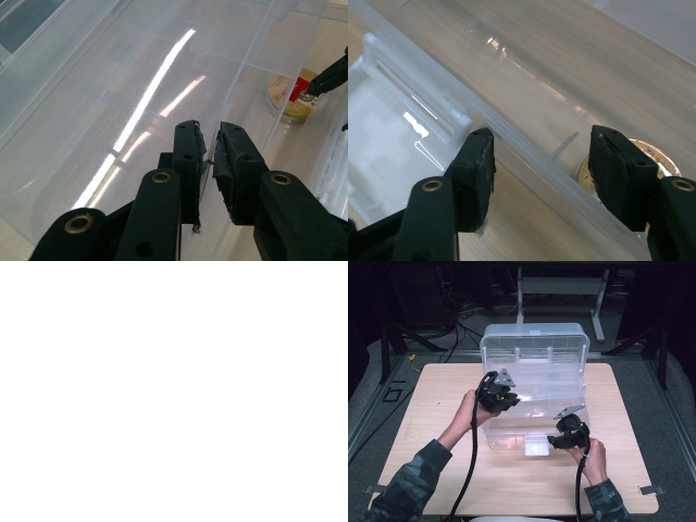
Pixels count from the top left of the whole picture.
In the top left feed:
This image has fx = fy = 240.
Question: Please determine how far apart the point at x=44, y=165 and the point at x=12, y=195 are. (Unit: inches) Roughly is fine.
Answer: 2 inches.

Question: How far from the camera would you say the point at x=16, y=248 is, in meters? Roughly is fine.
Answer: 0.28 meters.

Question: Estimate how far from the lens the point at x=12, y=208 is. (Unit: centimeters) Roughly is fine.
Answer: 30 centimeters.

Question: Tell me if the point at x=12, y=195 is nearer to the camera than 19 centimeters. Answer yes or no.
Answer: No.

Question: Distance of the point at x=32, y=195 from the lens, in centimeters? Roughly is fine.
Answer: 30 centimeters.

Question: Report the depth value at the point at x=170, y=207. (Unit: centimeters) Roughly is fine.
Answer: 6 centimeters.

